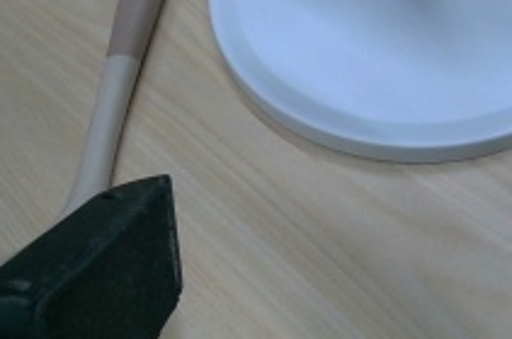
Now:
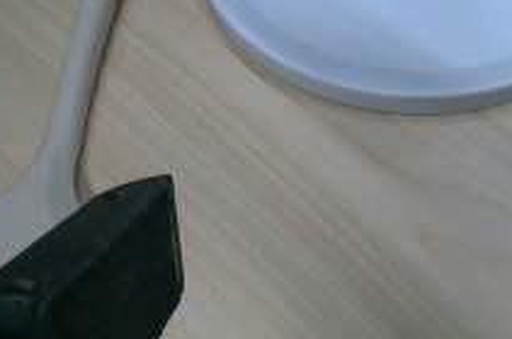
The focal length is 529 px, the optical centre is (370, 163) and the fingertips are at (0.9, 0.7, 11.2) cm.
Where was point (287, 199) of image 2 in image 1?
[298, 243]
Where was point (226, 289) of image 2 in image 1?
[242, 328]
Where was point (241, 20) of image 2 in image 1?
[254, 77]
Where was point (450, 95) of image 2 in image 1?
[447, 145]
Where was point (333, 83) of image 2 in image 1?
[339, 135]
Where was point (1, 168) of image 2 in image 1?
[32, 216]
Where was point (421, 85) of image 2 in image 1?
[420, 136]
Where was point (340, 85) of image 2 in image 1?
[345, 137]
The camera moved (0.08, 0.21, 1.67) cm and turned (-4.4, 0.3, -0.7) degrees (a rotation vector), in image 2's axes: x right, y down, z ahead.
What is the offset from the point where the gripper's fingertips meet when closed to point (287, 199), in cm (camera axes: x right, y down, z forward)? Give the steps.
In image 1: (298, 243)
Lens distortion: small
Corrected for the turn = (298, 243) rotated by (4.4, -0.3, 0.7) degrees = (295, 201)
Parallax in x = 295 - 287 = 8 px, too small to triangulate
Depth by eye ~ 19.5 cm
Right of the camera = (x - centre x) * depth / focal length = (287 - 370) * 19.5 / 529 = -3.1 cm
Down from the camera = (y - centre y) * depth / focal length = (199 - 163) * 19.5 / 529 = 1.3 cm
Offset = (right, down, depth) - fingertips = (-3.1, 1.3, 19.5) - (0.9, 0.7, 11.2) = (-4.0, 0.6, 8.3) cm
If I closed now, would that point be between the fingertips? no
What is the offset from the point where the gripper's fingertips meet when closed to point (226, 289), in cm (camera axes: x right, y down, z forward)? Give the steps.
In image 1: (242, 328)
Lens distortion: small
Corrected for the turn = (242, 328) rotated by (4.4, -0.3, 0.7) degrees = (240, 283)
Parallax in x = 240 - 226 = 14 px
Pixels from centre = 240 - 370 = -130 px
Depth = (focal length * move right - pixels from centre * move ahead) / parallax = (529 * 0.08 - (-130) * 1.67) / 14 = (42.32 - (-217.1)) / 14 = 259.42 / 14 = 18.5 cm
Right of the camera = (x - centre x) * depth / focal length = (226 - 370) * 18.5 / 529 = -5.0 cm
Down from the camera = (y - centre y) * depth / focal length = (289 - 163) * 18.5 / 529 = 4.4 cm
Offset = (right, down, depth) - fingertips = (-5.0, 4.4, 18.5) - (0.9, 0.7, 11.2) = (-5.9, 3.7, 7.3) cm
If I closed now, would that point be between the fingertips? no
